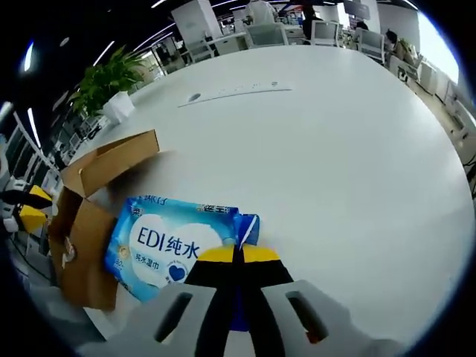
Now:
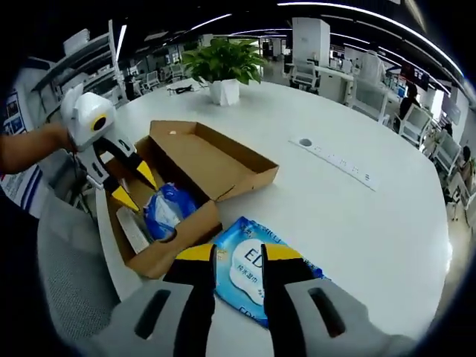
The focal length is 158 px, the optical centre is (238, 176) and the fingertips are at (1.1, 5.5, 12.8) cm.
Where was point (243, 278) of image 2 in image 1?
[145, 269]
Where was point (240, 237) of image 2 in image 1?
[132, 221]
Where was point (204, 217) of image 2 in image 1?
[89, 219]
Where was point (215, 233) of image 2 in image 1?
[112, 230]
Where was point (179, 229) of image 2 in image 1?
[74, 241]
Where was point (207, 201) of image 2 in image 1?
[82, 202]
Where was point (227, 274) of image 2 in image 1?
[133, 271]
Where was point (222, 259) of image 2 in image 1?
[126, 257]
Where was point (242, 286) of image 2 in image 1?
[148, 279]
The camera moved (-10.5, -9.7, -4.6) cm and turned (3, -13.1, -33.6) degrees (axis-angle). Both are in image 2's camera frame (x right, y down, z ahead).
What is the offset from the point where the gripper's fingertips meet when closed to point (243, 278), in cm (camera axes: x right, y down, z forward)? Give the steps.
In image 1: (145, 269)
Lens distortion: too large to triangulate
Depth by eye ≈ 17.7 cm
Right of the camera ≈ 0.6 cm
Down from the camera ≈ 13.6 cm
Offset = (right, down, depth) - fingertips = (0.6, 13.6, 17.7) - (1.1, 5.5, 12.8) = (-0.5, 8.1, 4.9) cm
Would the fingertips close on that exact spot? no
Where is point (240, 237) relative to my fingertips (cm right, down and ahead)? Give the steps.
In image 1: (132, 221)
Lens distortion: too large to triangulate
Depth by eye ≈ 22.0 cm
Right of the camera ≈ 0.3 cm
Down from the camera ≈ 9.0 cm
Offset = (right, down, depth) - fingertips = (0.3, 9.0, 22.0) - (1.1, 5.5, 12.8) = (-0.8, 3.5, 9.2) cm
Would the fingertips close on that exact spot? no
